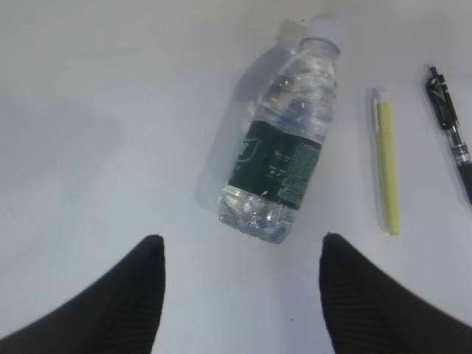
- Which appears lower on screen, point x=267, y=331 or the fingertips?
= point x=267, y=331
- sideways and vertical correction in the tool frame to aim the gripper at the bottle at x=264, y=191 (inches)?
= 0.7 right and 1.5 down
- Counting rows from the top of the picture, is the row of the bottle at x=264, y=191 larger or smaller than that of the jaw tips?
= smaller
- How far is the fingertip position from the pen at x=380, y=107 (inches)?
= 9.7
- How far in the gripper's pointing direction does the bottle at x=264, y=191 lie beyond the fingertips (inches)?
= 5.2
